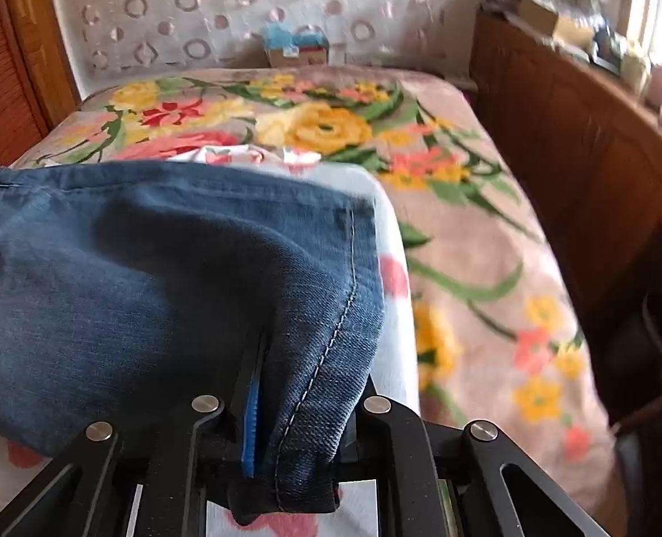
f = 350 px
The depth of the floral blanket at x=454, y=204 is 663 mm.
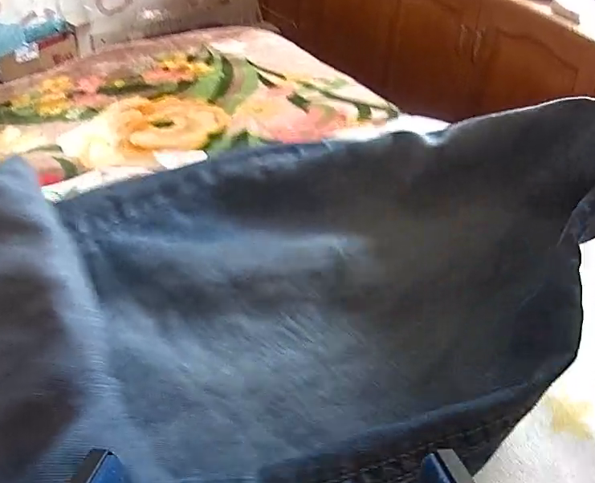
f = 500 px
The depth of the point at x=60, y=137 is 890 mm.
